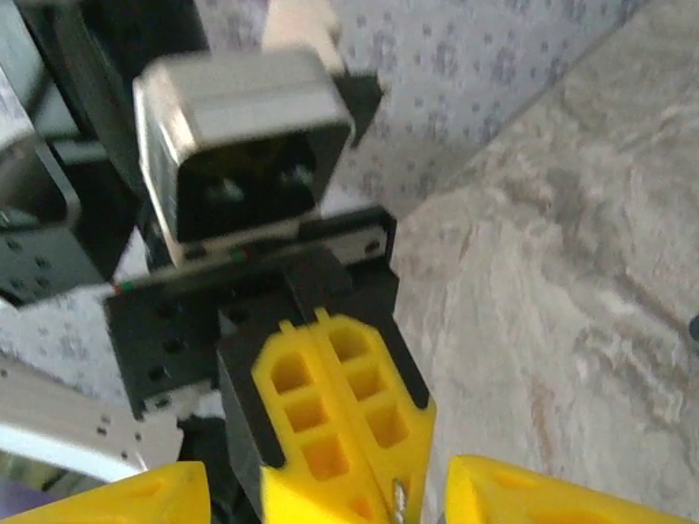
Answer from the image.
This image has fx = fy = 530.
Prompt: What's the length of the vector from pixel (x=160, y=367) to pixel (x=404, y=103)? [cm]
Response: 60.9

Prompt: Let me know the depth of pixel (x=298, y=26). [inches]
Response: 5.3

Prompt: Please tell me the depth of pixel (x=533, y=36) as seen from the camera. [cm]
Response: 71.8

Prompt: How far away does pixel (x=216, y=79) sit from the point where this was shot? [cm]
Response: 11.0

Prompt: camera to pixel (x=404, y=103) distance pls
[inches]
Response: 27.8

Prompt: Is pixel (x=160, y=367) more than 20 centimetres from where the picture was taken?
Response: nope

